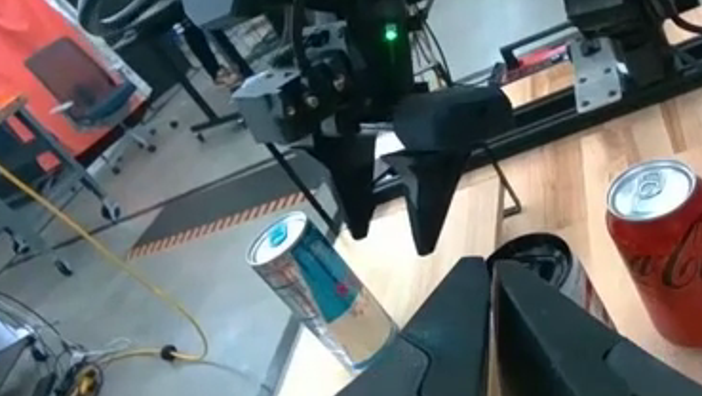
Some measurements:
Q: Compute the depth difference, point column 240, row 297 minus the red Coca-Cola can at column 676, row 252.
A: 7.9ft
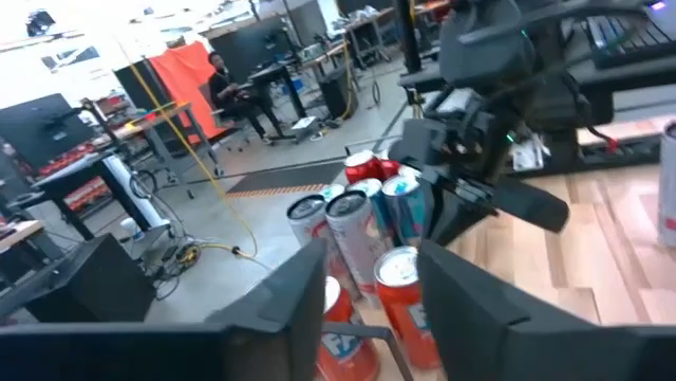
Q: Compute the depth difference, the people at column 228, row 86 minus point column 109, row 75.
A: -2.3ft
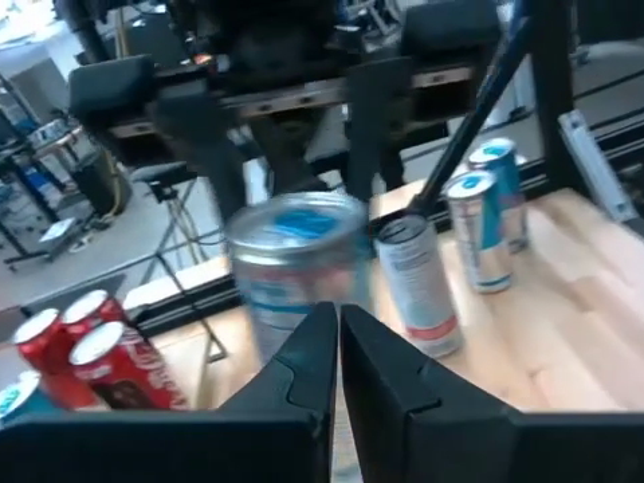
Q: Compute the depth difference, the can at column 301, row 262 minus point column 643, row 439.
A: 0.4ft
